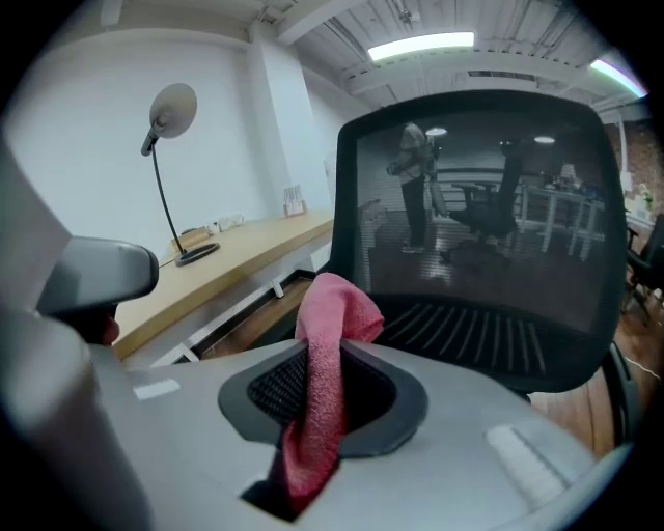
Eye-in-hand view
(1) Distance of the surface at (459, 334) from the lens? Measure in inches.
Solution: 7.3 inches
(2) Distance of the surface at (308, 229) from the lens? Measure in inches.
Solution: 14.3 inches
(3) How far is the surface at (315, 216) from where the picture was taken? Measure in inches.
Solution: 21.2 inches
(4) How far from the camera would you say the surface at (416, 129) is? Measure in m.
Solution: 0.184 meters
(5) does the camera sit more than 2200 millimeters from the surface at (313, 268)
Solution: Nope
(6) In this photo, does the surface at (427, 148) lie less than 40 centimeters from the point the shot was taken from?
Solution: Yep
